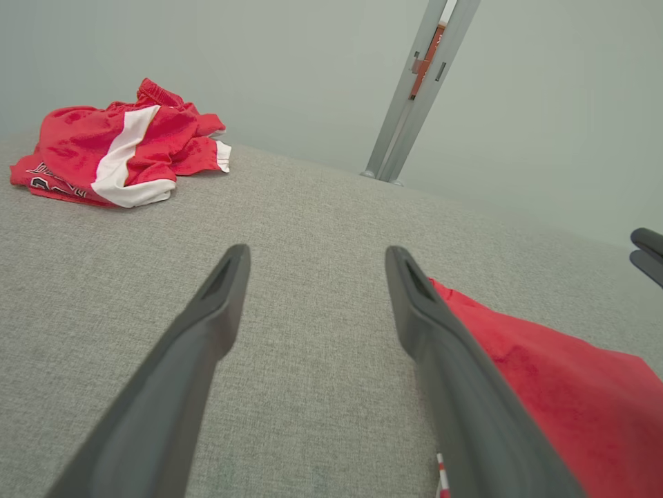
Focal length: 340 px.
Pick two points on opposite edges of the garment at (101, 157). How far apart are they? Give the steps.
Actual size ≈ 22.6 cm
Endpoints: (23, 185), (218, 117)
Size in pixels = √((218 - 23)² + (185 - 117)²) = 207 px
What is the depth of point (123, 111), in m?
0.32
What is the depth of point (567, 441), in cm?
18.7
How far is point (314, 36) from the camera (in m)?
0.63
